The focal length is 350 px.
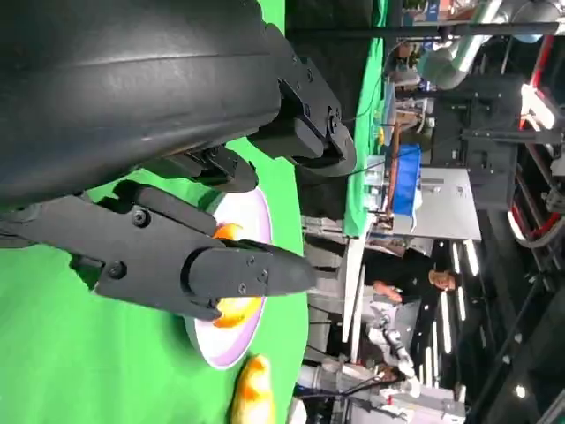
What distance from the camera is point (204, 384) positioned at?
36.8cm

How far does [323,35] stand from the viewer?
2.803 ft

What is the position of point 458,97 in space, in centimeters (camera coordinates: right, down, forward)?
(116.8, -79.3, 235.2)

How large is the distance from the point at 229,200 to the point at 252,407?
266 millimetres

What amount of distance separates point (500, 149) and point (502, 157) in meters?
0.05

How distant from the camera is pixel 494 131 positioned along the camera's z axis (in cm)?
227.0

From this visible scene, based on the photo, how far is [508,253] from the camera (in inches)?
210.36

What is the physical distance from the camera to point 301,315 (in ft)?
2.69

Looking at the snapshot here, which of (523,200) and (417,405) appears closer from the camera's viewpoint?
(417,405)

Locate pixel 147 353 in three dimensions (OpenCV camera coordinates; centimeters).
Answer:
(-10.9, 11.0, 27.0)

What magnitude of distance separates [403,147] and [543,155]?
5.75 metres

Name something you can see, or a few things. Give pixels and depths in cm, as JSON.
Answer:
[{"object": "plate", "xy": [257, 217], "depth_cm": 44.2}, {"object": "loose bun", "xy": [253, 394], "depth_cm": 43.8}]

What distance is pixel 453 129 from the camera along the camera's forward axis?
2.39m

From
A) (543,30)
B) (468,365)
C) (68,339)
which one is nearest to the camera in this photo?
(68,339)

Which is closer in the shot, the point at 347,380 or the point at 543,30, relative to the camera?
the point at 543,30

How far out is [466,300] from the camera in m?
5.49

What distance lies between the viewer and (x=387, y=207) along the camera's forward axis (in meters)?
1.27

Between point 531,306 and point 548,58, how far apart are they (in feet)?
12.81
